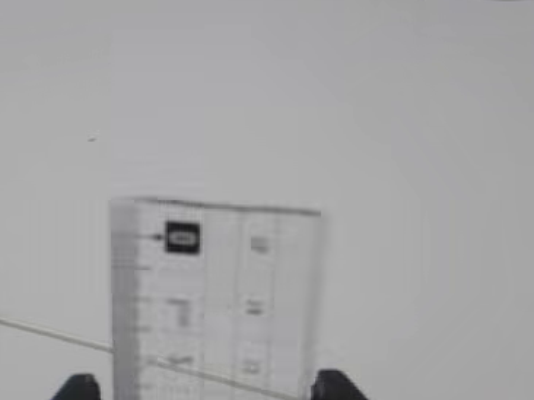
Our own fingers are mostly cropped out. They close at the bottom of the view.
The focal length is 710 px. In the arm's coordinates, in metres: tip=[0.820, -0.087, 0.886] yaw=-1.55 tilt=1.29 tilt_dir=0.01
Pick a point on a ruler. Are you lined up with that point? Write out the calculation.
Ruler: at (215, 281)
Going straight down, the gripper lands at: (200, 392)
Offset right in the image: about 0.001 m
Offset up in the image: about 0.001 m
Image right, in the arm's axes = (cos(yaw), sin(yaw)) = (cos(-1.55), sin(-1.55)) = (0.021, -1.000)
Image up, in the arm's axes = (-sin(yaw), cos(yaw)) = (1.000, 0.021)
Move = offset right * image right + offset up * image up = 0.001 * (0.021, -1.000) + 0.001 * (1.000, 0.021) = (0.001, -0.001) m
Goal = tip + move = (0.820, -0.087) + (0.001, -0.001) = (0.821, -0.088) m
Distance to move = sqrt(0.001^2 + (-0.001)^2) = 0.001 m
Lined up (within 0.02 m)? 0.001 < 0.02, so yes
